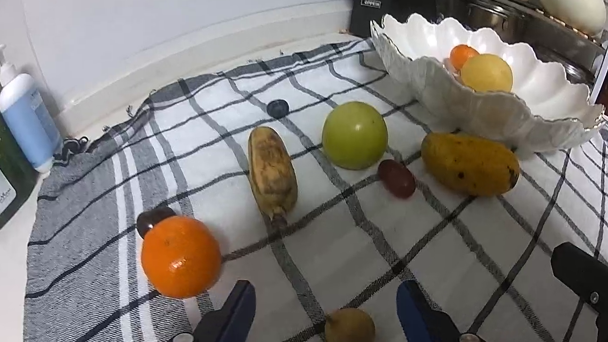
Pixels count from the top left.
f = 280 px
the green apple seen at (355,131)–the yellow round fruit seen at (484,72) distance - 19.3 cm
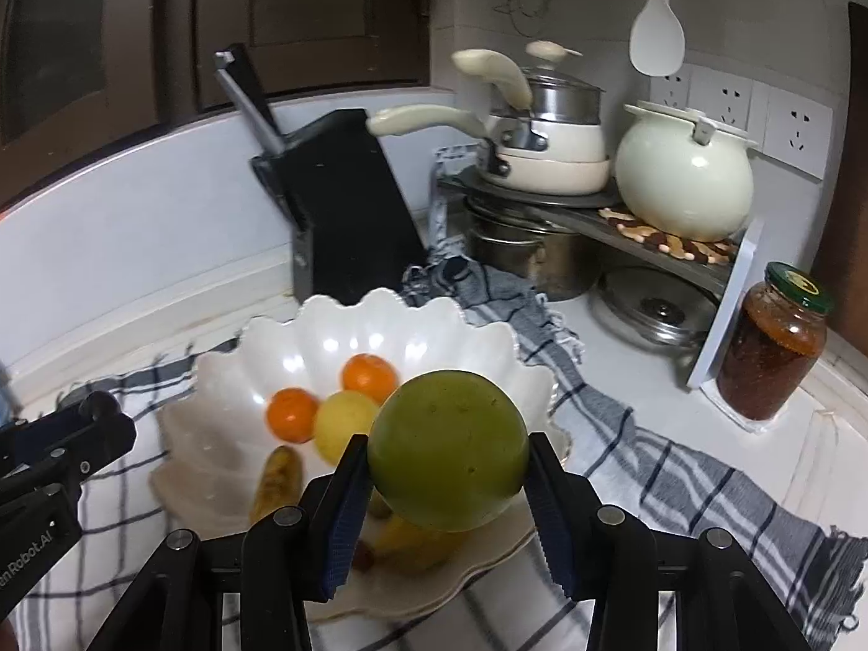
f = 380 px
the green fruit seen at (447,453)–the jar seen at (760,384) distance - 35.4 cm
